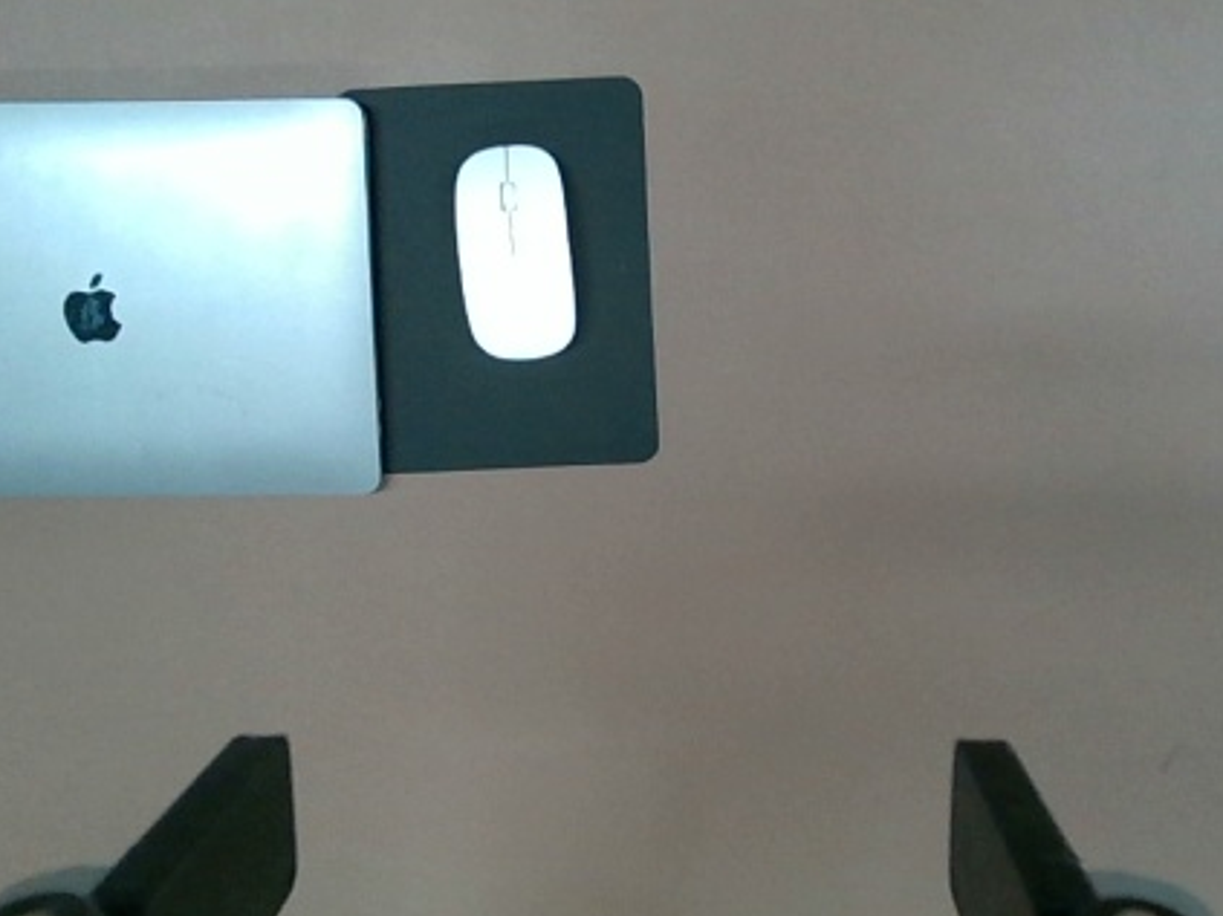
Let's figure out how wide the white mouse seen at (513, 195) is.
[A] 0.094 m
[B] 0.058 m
[B] 0.058 m
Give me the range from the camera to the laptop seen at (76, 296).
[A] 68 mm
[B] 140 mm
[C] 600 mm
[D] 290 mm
[C] 600 mm
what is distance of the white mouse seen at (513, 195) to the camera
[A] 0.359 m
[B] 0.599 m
[B] 0.599 m
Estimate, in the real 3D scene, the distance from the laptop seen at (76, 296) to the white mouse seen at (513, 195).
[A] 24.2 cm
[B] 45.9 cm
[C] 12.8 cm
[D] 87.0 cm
[A] 24.2 cm
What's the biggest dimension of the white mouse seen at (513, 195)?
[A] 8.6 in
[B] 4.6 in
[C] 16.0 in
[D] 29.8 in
[B] 4.6 in
